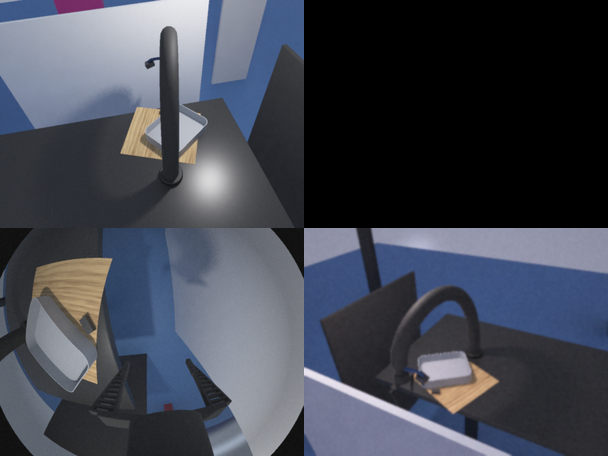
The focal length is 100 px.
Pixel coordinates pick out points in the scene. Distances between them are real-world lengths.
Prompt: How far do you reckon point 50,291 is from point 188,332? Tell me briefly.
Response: Best guess: 73.2 cm.

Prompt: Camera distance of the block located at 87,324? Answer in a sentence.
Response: I'd say 16.9 cm.

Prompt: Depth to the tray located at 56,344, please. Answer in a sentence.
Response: I'd estimate 19.2 cm.

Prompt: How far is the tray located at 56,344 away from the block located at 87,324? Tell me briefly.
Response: Roughly 14.3 cm in a straight line.

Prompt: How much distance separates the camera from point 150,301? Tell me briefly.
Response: About 93.1 cm from the camera.

